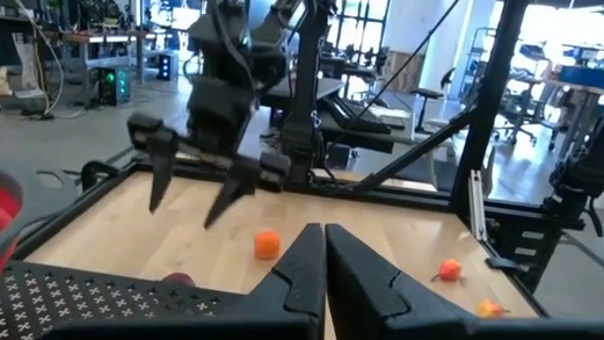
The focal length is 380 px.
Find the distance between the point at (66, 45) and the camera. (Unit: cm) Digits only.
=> 455
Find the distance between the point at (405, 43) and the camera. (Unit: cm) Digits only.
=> 514
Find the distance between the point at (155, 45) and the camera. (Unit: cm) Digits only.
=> 579
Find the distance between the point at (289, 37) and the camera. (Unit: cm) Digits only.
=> 53
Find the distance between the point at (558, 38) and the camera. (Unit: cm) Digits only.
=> 482
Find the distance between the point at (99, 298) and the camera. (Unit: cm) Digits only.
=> 26
